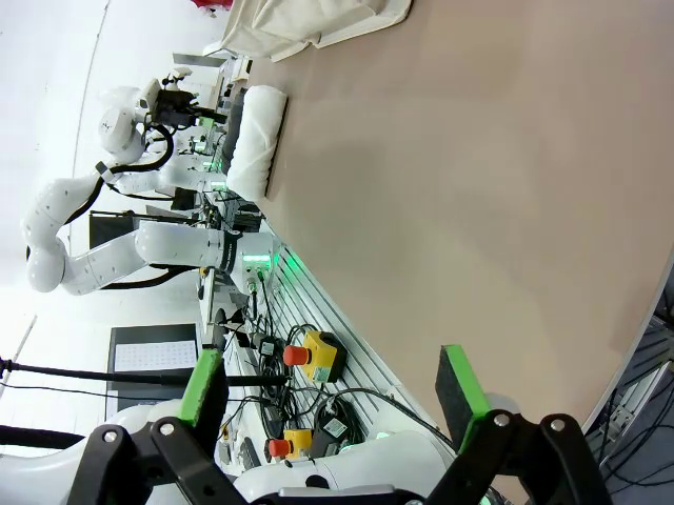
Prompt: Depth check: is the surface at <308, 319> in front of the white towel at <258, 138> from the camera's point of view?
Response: No

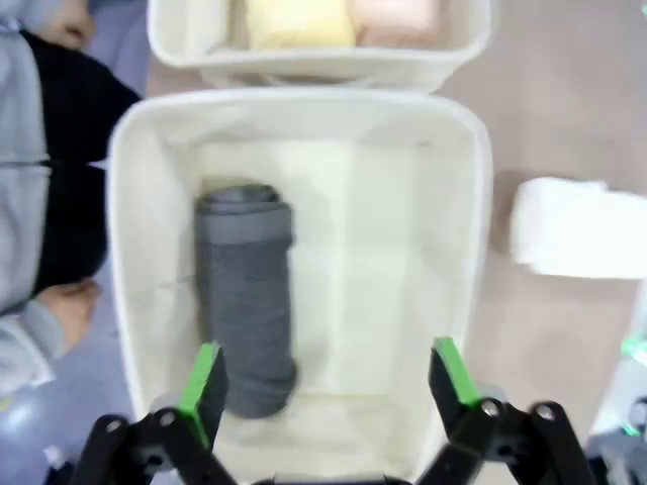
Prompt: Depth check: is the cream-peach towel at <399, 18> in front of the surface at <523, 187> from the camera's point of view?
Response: Yes

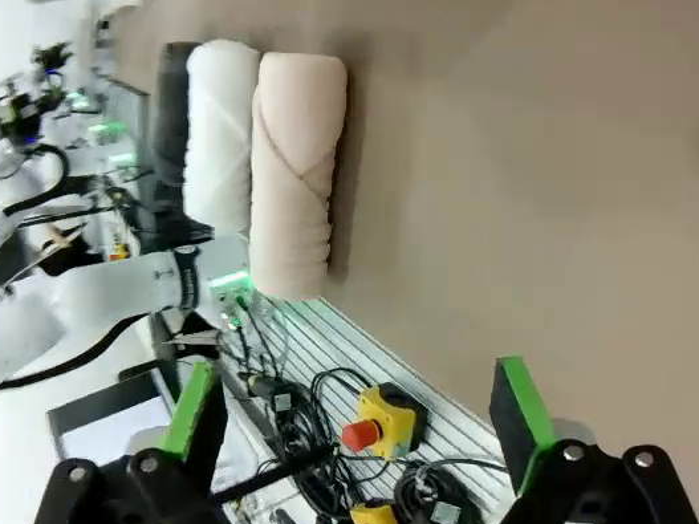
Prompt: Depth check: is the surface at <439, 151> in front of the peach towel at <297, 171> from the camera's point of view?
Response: Yes

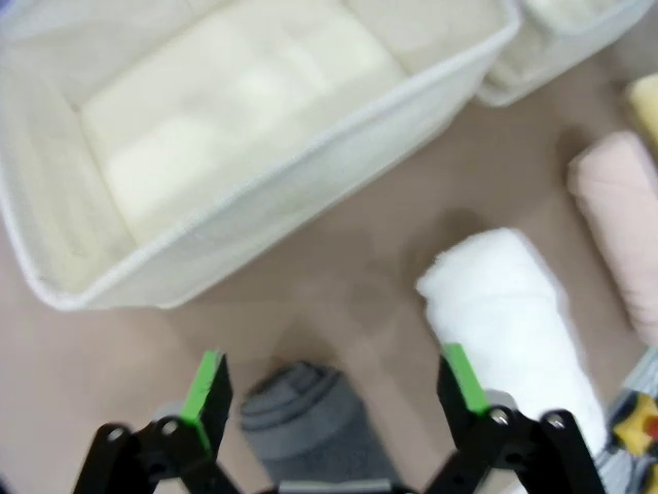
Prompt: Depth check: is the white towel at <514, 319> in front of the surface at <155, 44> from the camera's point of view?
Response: Yes

